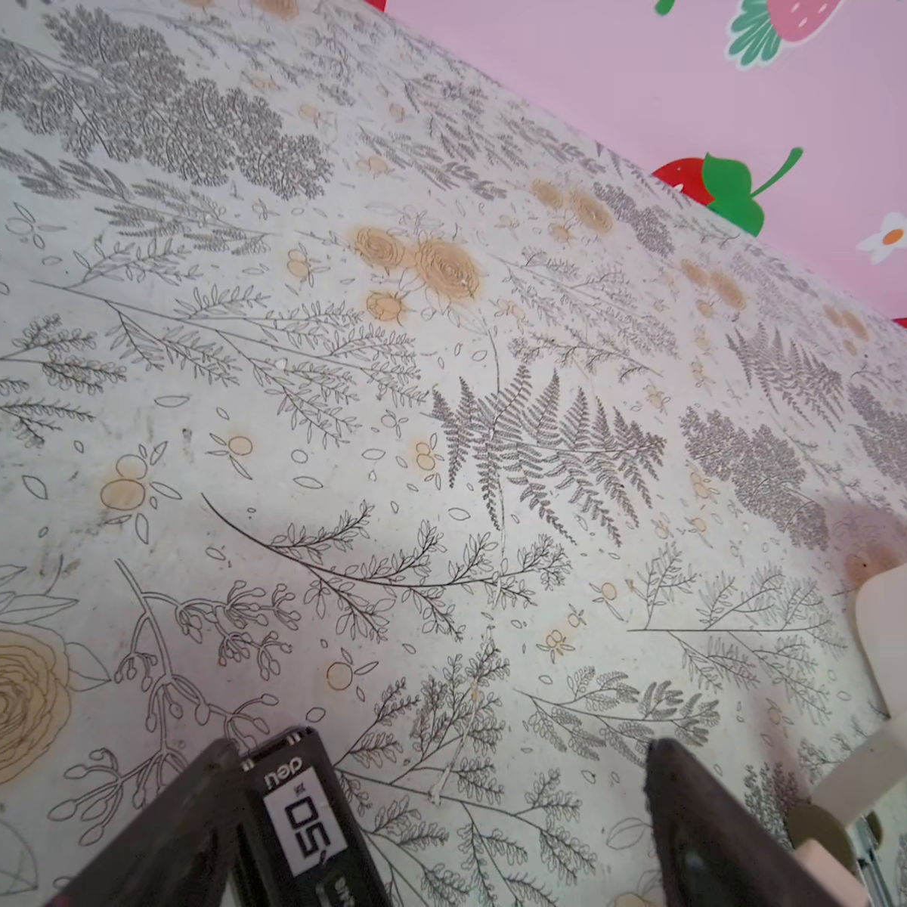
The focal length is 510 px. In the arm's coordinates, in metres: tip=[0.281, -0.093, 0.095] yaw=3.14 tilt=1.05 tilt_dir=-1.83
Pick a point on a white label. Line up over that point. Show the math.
White label: pixel (304, 823)
Spot straight below the gripper: (330, 782)
Offset right in the picture ≈ -0.014 m
Offset up in the picture ≈ -0.009 m
Picture right, in the arm's axes = (cos(yaw), sin(yaw)) = (cos(3.14), sin(3.14)) = (-1.000, 0.002)
Picture up, in the arm's axes = (-sin(yaw), cos(yaw)) = (-0.002, -1.000)
Move = offset right · picture right + offset up · picture up = -0.014 · (-1.000, 0.002) + (-0.009) · (-0.002, -1.000) = (0.014, 0.009) m
New position = tip + move = (0.281, -0.093) + (0.014, 0.009) = (0.295, -0.084) m
Distance to move = √(0.014² + 0.009²) = 0.017 m
Lined up already (within 0.02 m)? 0.017 < 0.02, so yes
